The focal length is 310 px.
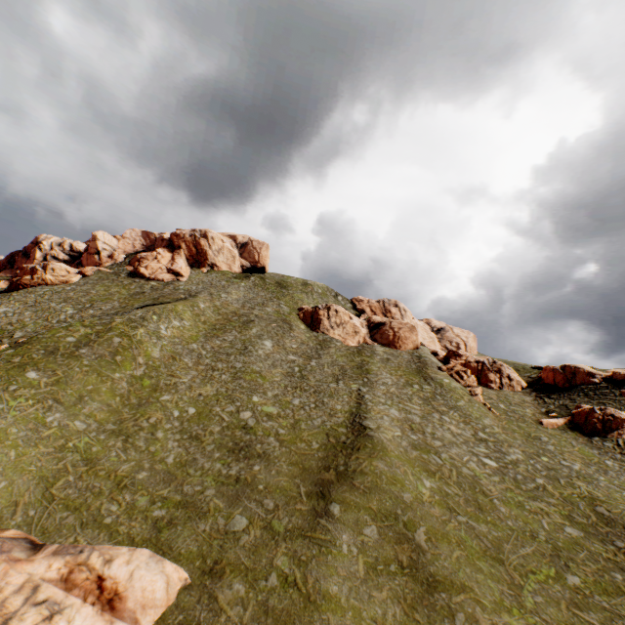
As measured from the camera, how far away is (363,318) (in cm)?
7850

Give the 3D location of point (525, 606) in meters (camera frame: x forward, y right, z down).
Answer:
(17.27, 11.79, 16.27)

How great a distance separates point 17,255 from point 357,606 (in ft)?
333

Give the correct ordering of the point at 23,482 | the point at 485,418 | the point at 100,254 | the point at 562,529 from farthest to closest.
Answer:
the point at 100,254
the point at 485,418
the point at 562,529
the point at 23,482

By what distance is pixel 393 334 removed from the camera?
5891 cm

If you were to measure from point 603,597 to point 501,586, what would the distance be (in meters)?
5.84

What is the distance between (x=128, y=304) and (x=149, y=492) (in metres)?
44.4

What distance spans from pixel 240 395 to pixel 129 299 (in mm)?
38551

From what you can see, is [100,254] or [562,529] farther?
[100,254]

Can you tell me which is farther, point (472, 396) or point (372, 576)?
point (472, 396)

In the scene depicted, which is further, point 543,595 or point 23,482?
point 23,482

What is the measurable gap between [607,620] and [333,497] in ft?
52.2

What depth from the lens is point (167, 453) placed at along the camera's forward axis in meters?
26.8

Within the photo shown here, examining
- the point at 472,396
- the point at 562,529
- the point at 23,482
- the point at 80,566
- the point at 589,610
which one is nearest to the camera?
the point at 80,566

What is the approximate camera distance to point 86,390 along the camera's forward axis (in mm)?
30297

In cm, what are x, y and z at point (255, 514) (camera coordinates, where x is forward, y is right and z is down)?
(2145, -392, 1384)

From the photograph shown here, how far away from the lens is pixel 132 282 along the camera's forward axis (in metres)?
67.6

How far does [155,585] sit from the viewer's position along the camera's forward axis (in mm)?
15539

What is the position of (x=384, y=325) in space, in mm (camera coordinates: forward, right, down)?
(62625, 14384, 2642)

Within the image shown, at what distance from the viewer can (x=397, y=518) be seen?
21750mm

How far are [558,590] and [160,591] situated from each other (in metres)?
22.4

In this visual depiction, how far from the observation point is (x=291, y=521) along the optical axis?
68.5ft

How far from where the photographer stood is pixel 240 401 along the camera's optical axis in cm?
3544
